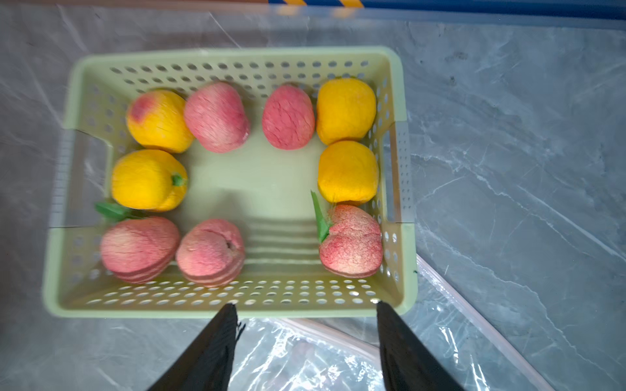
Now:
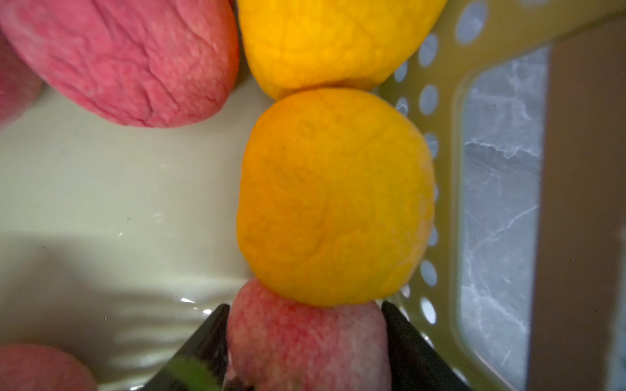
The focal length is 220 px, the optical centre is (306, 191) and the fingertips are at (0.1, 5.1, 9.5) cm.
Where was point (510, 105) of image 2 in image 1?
[423, 137]
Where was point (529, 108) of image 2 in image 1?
[432, 138]
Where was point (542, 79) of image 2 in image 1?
[437, 126]
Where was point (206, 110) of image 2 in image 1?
[304, 143]
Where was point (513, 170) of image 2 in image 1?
[430, 166]
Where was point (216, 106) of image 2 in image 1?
[306, 143]
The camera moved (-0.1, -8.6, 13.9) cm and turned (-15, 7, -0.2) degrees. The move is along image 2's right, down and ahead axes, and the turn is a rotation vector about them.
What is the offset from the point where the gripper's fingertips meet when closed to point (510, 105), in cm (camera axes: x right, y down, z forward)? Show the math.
In image 1: (423, 137)
Lens distortion: small
Without the rotation = (423, 137) rotated by (15, -7, 0.2) degrees = (401, 76)
Shift in x = 401 - 510 = -109 px
Pixels from centre = 401 - 306 = 95 px
Depth = (focal length × move right - pixels from centre × move ahead) / shift = (220 × (-0.1) - 95 × 13.9) / (-109) = (-22 - 1320.5) / (-109) = -1342.5 / (-109) = 12.3 cm
Right of the camera ≈ 11.5 cm
Down from the camera ≈ -4.5 cm
Offset = (right, down, depth) - fingertips = (11.5, -4.5, 12.3) - (0.1, 5.1, 9.5) = (11.4, -9.6, 2.8) cm
Would closing now pinch that exact spot? no
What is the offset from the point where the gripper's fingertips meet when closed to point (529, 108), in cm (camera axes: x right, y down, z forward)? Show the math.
In image 1: (432, 138)
Lens distortion: small
Without the rotation = (432, 138) rotated by (15, -7, 0.2) degrees = (409, 77)
Shift in x = 409 - 529 = -120 px
Pixels from centre = 409 - 306 = 103 px
Depth = (focal length × move right - pixels from centre × move ahead) / shift = (220 × (-0.1) - 103 × 13.9) / (-120) = (-22 - 1431.7) / (-120) = -1453.7 / (-120) = 12.1 cm
Right of the camera ≈ 12.3 cm
Down from the camera ≈ -4.3 cm
Offset = (right, down, depth) - fingertips = (12.3, -4.3, 12.1) - (0.1, 5.1, 9.5) = (12.2, -9.4, 2.6) cm
Would closing now pinch that exact spot? no
